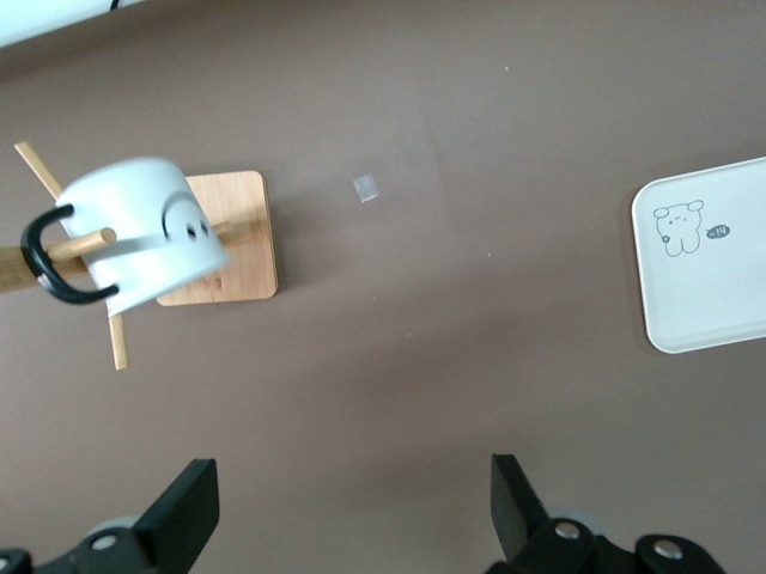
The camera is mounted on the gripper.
Query: Give me the width of the mug, please. Use m. Use a full sentence.
Result: The mug is approximately 0.114 m in width.
Query: please estimate depth for the black handle
Use m. Use a full sentence.
Result: The black handle is at a depth of 0.280 m.
